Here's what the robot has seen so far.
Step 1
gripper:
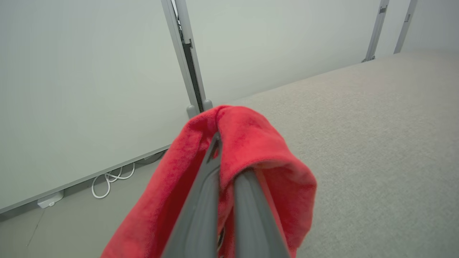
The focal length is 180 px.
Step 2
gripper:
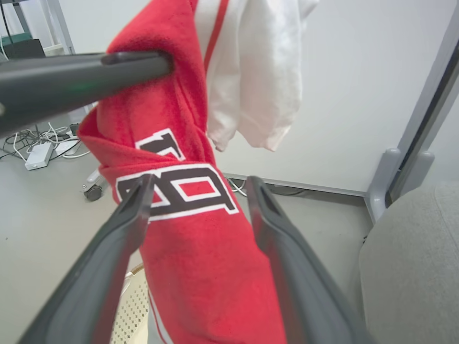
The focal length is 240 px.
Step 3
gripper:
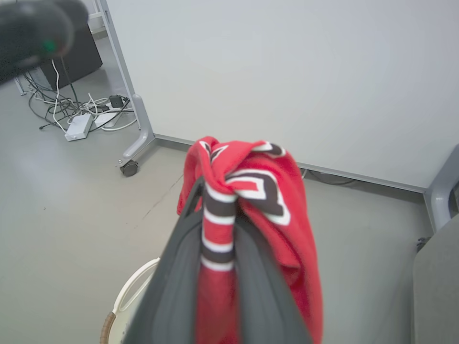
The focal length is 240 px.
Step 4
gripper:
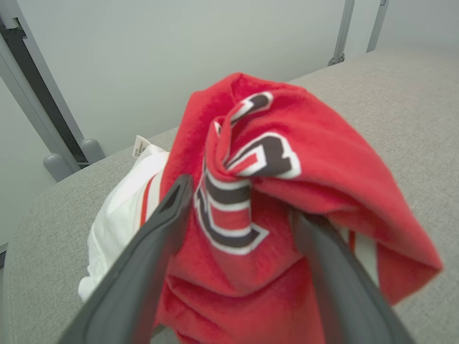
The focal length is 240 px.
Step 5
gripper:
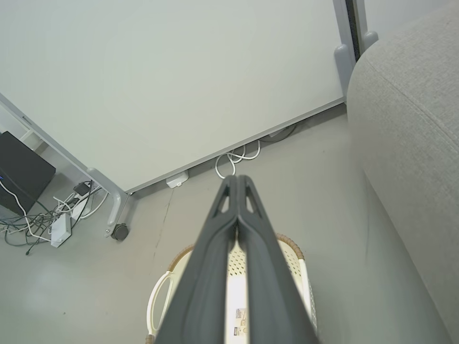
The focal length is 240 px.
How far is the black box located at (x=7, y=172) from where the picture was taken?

169.0 cm

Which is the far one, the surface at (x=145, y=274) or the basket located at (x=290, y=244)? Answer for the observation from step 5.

the surface at (x=145, y=274)

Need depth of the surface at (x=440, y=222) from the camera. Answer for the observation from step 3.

57.2 cm

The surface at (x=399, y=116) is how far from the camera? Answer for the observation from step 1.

33.2 cm

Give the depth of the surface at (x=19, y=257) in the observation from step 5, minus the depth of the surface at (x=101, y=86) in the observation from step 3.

-37.5 cm

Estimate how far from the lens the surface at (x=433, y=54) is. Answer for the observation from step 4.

53.5 cm

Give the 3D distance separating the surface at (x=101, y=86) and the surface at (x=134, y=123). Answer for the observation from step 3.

76.0 cm

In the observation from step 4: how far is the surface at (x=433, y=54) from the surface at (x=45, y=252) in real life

84.4 cm

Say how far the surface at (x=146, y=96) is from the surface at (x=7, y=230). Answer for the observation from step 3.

63.9 cm

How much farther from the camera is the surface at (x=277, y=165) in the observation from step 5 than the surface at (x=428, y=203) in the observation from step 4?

57.7 cm

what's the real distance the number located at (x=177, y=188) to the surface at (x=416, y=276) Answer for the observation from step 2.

38.2 cm

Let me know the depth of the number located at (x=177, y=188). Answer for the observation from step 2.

9.8 cm

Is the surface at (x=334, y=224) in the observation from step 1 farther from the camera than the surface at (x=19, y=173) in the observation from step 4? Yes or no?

no

